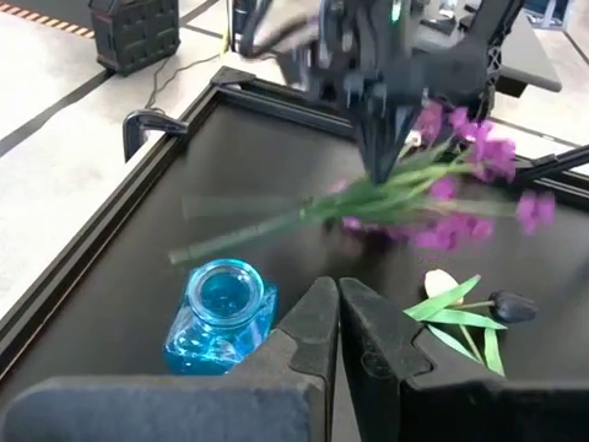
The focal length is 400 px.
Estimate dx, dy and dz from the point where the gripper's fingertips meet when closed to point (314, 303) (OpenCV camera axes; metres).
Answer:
(-0.008, -0.002, -0.023)

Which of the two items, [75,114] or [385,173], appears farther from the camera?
[75,114]

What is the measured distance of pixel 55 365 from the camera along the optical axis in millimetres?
316

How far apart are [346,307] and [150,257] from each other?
35.4 centimetres

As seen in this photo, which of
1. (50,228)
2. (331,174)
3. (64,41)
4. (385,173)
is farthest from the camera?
(64,41)

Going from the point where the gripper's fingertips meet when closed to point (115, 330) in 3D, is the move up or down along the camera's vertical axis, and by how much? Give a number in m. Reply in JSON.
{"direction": "down", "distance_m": 0.075}

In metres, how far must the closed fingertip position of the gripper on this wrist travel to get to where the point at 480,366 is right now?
0.05

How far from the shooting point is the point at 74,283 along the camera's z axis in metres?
0.37

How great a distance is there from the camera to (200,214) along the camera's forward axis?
1.500 ft

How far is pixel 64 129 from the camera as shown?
5.961 feet

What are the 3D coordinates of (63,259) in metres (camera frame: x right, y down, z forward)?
(-0.210, 0.035, 0.363)

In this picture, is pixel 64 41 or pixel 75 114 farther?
pixel 64 41

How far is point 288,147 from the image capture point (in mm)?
578

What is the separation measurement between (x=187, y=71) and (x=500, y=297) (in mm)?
2349

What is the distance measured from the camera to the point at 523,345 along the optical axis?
410 millimetres

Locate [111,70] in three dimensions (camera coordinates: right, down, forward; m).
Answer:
(-1.014, -0.831, 2.213)

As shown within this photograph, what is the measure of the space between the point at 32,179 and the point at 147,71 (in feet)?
3.31

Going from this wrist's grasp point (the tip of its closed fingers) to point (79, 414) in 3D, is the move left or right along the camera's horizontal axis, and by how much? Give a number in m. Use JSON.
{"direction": "left", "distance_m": 0.032}

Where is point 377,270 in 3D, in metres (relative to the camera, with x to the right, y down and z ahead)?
(0.093, 0.056, 0.444)

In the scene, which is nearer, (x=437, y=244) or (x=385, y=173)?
(x=385, y=173)

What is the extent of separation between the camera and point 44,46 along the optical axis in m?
2.28

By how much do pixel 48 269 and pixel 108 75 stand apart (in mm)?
2169

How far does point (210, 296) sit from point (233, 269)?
0.02 meters

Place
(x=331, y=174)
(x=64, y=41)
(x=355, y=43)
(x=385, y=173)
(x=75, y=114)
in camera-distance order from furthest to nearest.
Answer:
(x=64, y=41)
(x=75, y=114)
(x=331, y=174)
(x=385, y=173)
(x=355, y=43)

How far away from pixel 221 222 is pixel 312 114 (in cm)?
26.4

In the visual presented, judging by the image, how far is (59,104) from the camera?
1.93 m

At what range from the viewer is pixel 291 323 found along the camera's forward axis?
2.97 inches
